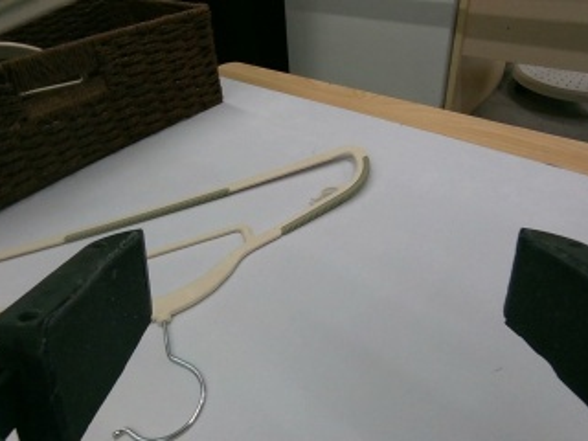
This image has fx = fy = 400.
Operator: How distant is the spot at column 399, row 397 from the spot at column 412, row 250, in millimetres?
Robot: 113 mm
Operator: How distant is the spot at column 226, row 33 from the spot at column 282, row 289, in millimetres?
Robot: 1316 mm
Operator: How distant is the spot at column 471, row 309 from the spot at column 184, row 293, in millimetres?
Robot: 191 mm
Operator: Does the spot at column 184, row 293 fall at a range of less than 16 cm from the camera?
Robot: no
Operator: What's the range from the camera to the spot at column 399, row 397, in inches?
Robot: 8.4 in
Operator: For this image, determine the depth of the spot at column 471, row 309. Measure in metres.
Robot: 0.251 m
